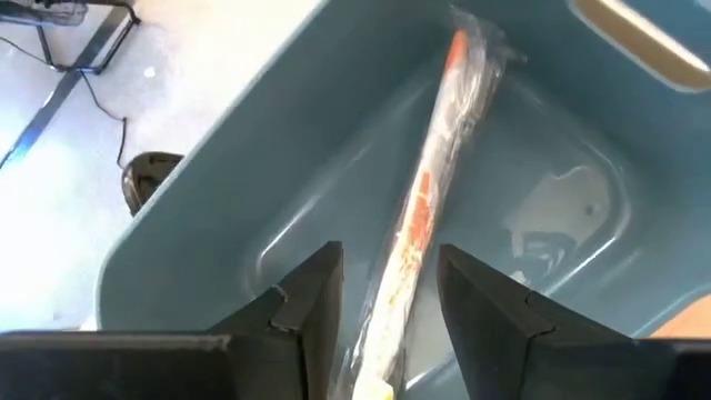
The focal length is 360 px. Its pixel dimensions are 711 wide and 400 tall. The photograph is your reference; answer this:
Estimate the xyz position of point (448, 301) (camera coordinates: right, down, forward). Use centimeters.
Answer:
(2.3, 2.6, 9.3)

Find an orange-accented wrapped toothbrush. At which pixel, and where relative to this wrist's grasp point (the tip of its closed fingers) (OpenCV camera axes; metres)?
(432, 200), offset (0.022, -0.020, 0.045)

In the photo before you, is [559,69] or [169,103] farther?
[169,103]

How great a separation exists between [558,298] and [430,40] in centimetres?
12.5

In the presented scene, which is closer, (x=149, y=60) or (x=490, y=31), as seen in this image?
(x=490, y=31)

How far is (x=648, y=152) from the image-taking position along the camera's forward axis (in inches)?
5.19

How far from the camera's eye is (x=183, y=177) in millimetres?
121

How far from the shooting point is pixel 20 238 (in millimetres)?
1472

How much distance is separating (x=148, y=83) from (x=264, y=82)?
1451mm

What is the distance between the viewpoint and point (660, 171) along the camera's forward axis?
0.434 feet

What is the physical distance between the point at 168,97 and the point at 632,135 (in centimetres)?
142.5

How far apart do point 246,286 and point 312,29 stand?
13.1 centimetres

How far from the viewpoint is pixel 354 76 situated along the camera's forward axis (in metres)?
0.139

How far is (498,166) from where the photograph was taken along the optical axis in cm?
16.7

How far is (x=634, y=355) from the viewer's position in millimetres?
39

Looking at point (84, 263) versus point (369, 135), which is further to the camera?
point (84, 263)

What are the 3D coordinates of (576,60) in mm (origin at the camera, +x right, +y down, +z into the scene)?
(78, -51, 127)

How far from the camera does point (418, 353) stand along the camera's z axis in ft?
0.556
